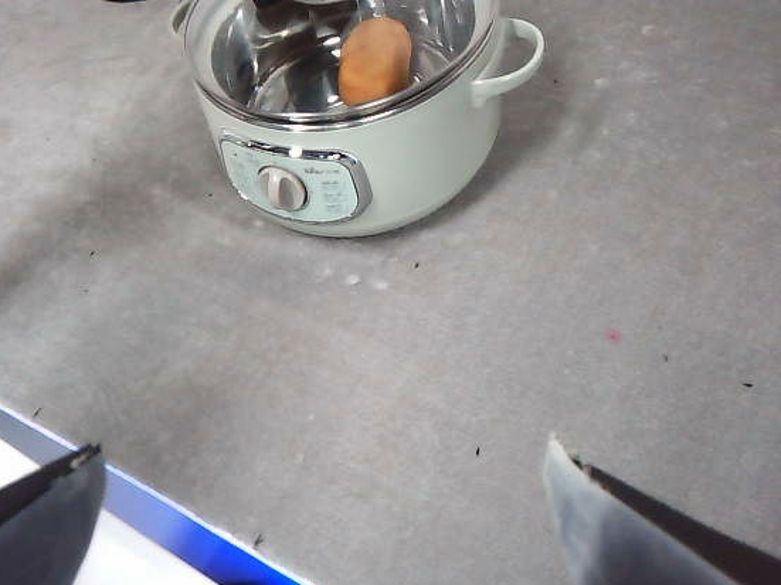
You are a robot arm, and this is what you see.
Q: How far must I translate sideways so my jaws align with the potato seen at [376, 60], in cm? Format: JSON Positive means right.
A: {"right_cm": 3.1}
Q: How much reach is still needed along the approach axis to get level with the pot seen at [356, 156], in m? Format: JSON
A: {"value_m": 0.345}
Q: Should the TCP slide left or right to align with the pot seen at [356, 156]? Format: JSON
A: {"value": "right"}
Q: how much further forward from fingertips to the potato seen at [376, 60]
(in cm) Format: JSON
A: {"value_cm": 43.8}
